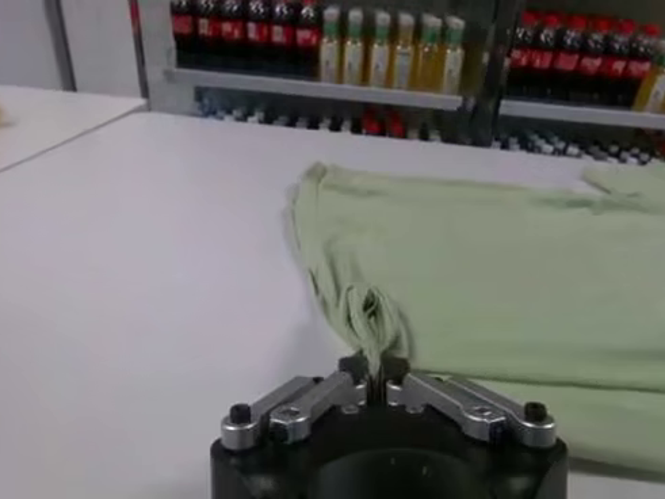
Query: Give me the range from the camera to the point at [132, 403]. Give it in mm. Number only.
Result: 200
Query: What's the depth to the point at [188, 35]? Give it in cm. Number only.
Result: 133
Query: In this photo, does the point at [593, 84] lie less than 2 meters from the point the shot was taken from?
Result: yes
